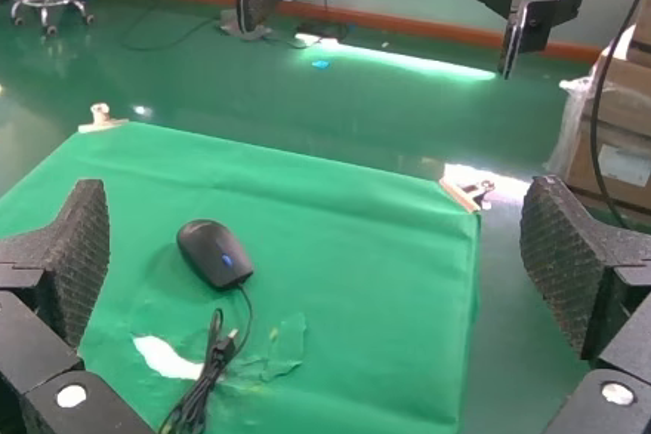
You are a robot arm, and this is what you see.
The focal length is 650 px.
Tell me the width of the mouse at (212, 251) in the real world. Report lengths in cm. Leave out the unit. 6
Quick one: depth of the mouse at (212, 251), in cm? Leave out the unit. 72
